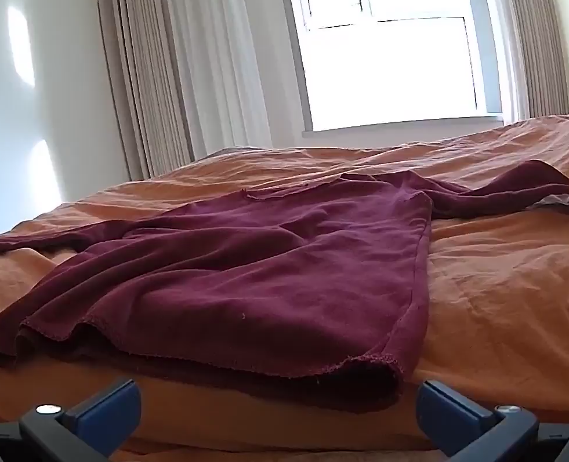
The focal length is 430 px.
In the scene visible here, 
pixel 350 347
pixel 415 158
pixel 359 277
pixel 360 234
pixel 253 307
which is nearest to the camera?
pixel 350 347

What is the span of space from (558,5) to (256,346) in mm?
3143

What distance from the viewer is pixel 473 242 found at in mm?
366

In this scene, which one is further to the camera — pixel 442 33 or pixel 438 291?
pixel 442 33

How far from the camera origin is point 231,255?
0.39 metres

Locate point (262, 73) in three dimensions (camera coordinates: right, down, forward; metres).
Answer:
(-0.152, -1.126, 2.922)

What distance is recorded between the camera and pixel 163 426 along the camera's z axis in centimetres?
25.2

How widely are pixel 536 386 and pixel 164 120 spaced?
10.238 feet

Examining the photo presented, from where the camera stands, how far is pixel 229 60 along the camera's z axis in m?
2.84

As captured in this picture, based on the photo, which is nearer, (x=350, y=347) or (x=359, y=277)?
(x=350, y=347)

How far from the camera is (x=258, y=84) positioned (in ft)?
9.47

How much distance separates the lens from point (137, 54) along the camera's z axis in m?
2.90

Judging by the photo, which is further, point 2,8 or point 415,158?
point 2,8

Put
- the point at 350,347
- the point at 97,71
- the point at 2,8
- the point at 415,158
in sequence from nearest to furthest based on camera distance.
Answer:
the point at 350,347, the point at 415,158, the point at 2,8, the point at 97,71

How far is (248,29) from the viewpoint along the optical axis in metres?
2.80

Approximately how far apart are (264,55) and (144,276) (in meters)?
2.85

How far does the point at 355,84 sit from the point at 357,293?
3.40 metres

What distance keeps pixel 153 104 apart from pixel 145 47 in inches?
17.96

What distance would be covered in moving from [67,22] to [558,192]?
307.4 centimetres

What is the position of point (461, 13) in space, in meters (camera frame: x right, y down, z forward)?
(1.497, -1.905, 3.127)

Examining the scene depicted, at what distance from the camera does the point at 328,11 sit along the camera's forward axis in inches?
131.36

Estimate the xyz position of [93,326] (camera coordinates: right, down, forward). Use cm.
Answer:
(-13.7, 6.6, 28.0)

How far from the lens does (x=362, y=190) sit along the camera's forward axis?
606 mm
